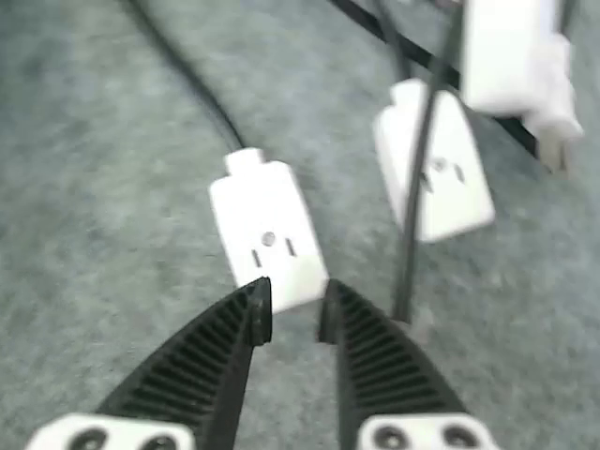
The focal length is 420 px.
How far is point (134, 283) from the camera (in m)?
0.162
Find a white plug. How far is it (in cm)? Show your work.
Location: (259, 208)
Endpoints: (240, 150), (291, 307)
Size in pixels = sqrt((291 - 240)^2 + (307 - 150)^2) = 165 px
Actual size: about 5.9 cm
Depth = focal length * actual size / size in pixels = 420 * 5.9 / 165 = 15.0 cm
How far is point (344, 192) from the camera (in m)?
0.168
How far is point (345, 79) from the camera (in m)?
0.164
